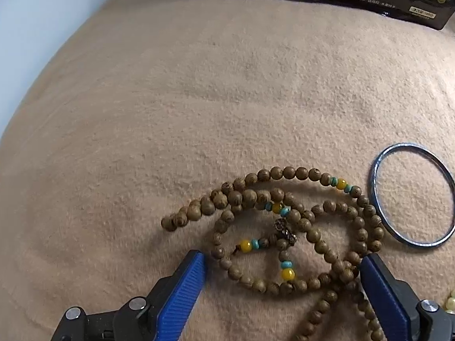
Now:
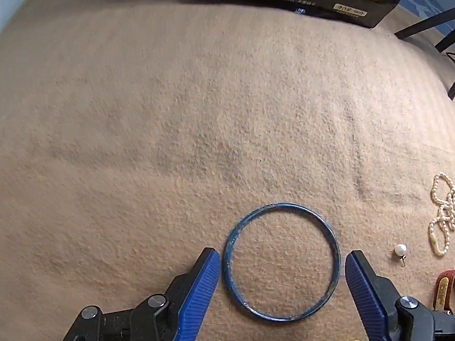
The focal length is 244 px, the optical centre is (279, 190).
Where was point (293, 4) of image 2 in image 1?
[377, 7]
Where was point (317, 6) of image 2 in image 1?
[396, 9]
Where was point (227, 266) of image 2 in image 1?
[373, 189]
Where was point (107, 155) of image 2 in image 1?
[250, 94]
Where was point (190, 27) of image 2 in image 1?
[302, 16]
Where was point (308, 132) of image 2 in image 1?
[417, 97]
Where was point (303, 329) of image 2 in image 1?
[437, 259]
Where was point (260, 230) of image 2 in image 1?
[396, 163]
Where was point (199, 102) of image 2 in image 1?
[329, 66]
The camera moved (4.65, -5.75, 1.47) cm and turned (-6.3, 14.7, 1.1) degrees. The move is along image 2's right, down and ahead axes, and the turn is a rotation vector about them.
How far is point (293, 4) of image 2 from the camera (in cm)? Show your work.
Match in image 1: (377, 7)
Lens distortion: too large to triangulate
Depth ≈ 20.4 cm
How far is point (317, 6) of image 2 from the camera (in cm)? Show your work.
Match in image 1: (396, 9)
Lens distortion: too large to triangulate
Depth ≈ 20.8 cm
